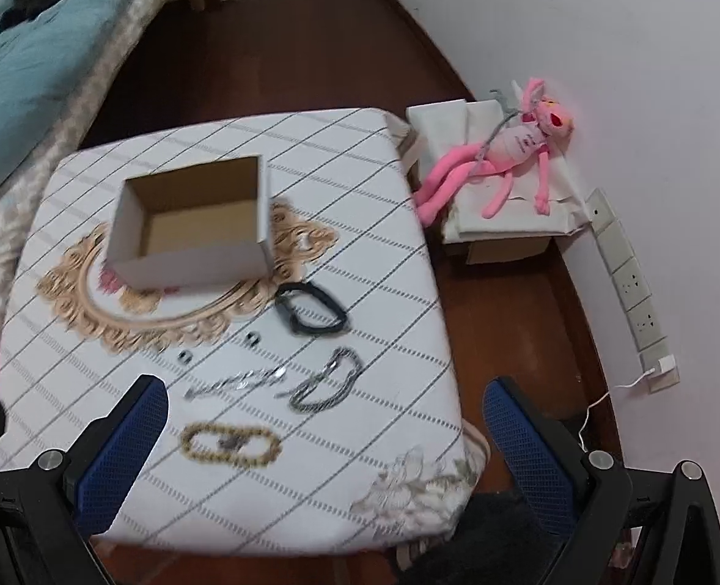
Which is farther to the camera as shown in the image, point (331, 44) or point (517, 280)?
point (331, 44)

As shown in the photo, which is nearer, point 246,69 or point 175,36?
point 246,69

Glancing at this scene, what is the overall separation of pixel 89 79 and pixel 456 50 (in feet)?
3.893

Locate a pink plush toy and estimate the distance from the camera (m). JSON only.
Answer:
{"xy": [506, 149], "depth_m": 0.776}

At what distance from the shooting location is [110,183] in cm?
44.8

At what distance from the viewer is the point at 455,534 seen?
0.305 metres

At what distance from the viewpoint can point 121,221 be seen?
0.358 m

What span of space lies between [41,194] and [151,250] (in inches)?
12.75

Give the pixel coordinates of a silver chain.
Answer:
[237,382]

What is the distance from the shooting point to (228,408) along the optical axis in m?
0.335

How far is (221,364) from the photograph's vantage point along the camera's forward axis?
0.353 meters

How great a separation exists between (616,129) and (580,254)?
1.026ft

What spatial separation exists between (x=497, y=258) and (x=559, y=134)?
1.051 ft

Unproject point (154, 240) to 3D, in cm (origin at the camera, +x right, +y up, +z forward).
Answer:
(-24.9, 6.1, 40.7)

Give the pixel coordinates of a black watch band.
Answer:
[312,309]

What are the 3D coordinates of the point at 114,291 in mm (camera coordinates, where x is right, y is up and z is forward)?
(-287, -3, 377)

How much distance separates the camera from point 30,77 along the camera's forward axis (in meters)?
0.401

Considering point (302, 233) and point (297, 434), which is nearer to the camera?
point (297, 434)

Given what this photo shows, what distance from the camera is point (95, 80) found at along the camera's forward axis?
0.602m

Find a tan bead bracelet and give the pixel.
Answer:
(231, 444)

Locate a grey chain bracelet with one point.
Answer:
[326, 381]

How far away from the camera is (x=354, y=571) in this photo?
0.603 metres
